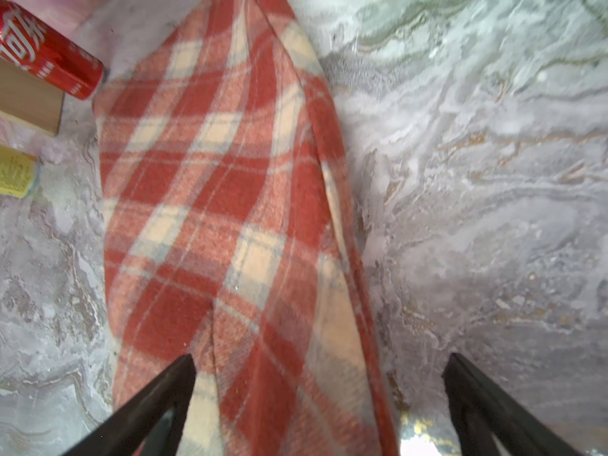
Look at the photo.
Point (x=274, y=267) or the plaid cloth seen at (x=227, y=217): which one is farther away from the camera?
The plaid cloth seen at (x=227, y=217)
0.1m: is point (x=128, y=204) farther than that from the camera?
Yep
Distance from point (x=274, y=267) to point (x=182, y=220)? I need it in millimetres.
Approx. 98mm
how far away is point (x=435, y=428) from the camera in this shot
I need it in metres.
Approx. 0.128m
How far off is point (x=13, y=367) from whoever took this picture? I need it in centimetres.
Approx. 35.4cm
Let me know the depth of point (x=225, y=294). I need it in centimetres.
Approx. 17.5cm
